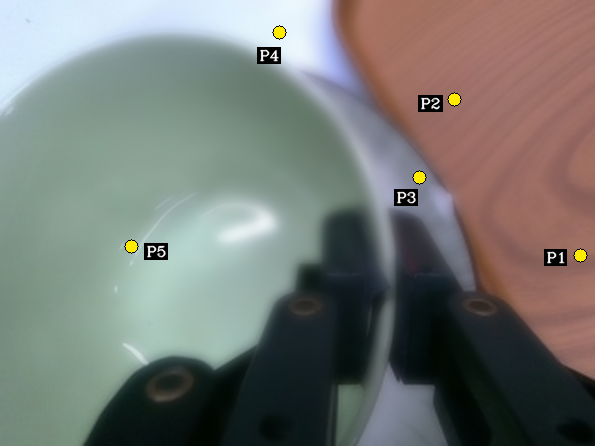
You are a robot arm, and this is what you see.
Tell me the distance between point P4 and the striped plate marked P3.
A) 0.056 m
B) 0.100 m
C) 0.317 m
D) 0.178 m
B)
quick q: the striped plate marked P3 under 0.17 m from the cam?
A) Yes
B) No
A)
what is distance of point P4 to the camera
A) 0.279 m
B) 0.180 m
B)
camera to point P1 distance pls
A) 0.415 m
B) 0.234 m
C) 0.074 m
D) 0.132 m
D)
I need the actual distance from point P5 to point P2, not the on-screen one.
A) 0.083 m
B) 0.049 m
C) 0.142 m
C)
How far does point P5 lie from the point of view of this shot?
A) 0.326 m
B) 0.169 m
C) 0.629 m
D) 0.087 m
B)
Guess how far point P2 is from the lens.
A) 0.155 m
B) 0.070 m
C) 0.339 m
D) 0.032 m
A)
